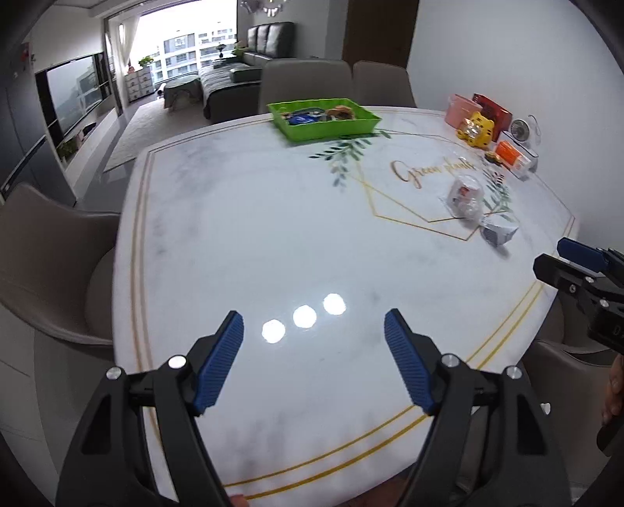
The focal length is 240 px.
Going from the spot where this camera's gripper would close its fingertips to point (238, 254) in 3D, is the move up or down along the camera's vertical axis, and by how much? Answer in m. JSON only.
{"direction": "up", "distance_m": 0.034}

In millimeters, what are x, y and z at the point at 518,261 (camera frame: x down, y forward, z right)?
(16, 328, 387)

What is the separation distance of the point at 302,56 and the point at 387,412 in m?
2.90

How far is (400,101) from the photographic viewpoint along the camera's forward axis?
40.50 inches

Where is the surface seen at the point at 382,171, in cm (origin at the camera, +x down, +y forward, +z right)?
(-16.1, 44.0, 13.6)

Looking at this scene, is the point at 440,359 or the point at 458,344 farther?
the point at 458,344

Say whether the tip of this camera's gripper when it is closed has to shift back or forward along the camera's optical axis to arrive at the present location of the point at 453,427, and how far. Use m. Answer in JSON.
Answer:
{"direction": "back", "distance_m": 0.088}

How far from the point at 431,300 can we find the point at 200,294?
287mm

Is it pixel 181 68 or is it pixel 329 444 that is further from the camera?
pixel 181 68

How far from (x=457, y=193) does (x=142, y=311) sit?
20.45 inches

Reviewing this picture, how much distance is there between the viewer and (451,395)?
55mm

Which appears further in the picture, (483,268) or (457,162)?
(457,162)

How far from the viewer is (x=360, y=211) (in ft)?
1.20

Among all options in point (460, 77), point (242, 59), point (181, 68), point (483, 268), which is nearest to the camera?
point (483, 268)

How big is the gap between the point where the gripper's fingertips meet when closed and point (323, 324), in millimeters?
131

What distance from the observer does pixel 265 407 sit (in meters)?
0.20

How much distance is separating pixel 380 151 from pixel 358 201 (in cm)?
20.4

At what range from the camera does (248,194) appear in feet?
1.23

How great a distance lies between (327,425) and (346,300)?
14.2 centimetres

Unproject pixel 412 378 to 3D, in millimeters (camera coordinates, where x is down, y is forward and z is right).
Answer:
(47, 76, 37)

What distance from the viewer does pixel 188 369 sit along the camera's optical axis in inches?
2.75

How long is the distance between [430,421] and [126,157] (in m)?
2.94

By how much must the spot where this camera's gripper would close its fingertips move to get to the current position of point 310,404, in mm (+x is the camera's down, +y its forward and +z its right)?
(112, 70, -3)

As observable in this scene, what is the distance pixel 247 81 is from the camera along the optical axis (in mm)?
1945

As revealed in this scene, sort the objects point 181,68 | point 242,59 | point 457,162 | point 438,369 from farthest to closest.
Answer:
point 181,68 > point 242,59 > point 457,162 > point 438,369

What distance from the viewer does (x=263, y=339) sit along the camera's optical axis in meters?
0.24

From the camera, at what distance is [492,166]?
0.56 meters
